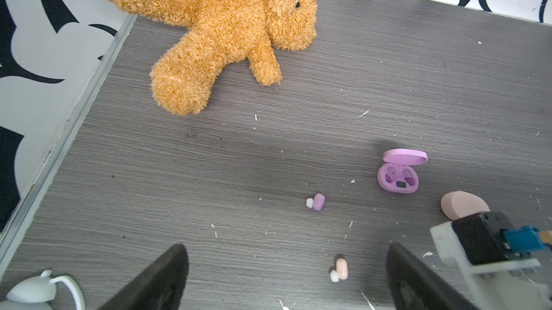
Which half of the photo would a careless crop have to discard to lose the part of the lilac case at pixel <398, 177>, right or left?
Right
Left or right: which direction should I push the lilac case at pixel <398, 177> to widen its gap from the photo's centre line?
Right
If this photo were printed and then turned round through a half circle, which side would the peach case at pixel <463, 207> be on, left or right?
Left
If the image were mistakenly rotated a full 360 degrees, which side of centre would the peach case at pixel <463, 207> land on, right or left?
Right
